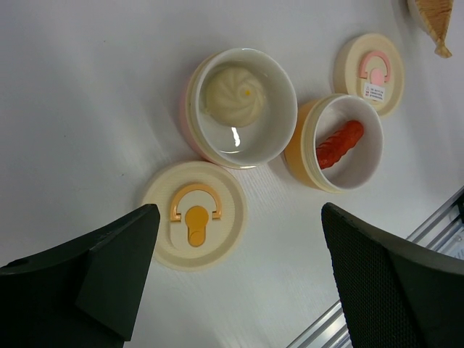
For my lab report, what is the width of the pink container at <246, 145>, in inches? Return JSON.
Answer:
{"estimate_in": 4.4}
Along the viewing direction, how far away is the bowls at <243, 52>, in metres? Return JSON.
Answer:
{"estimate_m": 0.260}
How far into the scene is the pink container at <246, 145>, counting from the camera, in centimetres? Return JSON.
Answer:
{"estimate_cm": 31.2}
